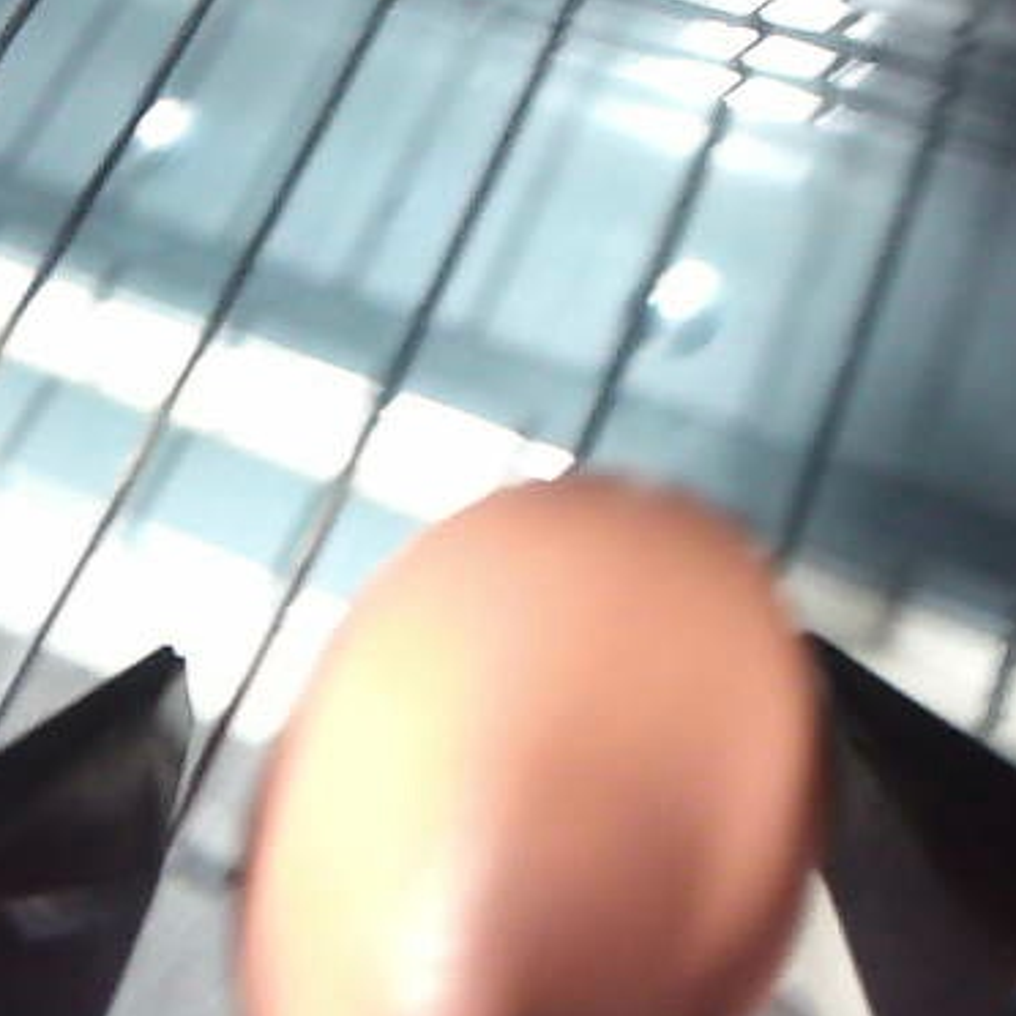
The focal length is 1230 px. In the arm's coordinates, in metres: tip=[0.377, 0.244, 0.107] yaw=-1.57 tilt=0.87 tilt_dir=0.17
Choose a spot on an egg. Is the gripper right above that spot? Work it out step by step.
Egg: at (539, 817)
Spot straight below the gripper: (495, 679)
Offset right in the image: about 0.009 m
Offset up in the image: about -0.018 m
Image right, in the arm's axes = (cos(yaw), sin(yaw)) = (cos(-1.57), sin(-1.57)) = (0.001, -1.000)
Image up, in the arm's axes = (-sin(yaw), cos(yaw)) = (1.000, 0.001)
Move = offset right * image right + offset up * image up = 0.009 * (0.001, -1.000) + (-0.018) * (1.000, 0.001) = (-0.018, -0.009) m
New position = tip + move = (0.377, 0.244) + (-0.018, -0.009) = (0.359, 0.235) m
Distance to move = sqrt((-0.018)^2 + (-0.009)^2) = 0.02012 m
Lined up (within 0.02 m)? 0.02012 >= 0.02, so no
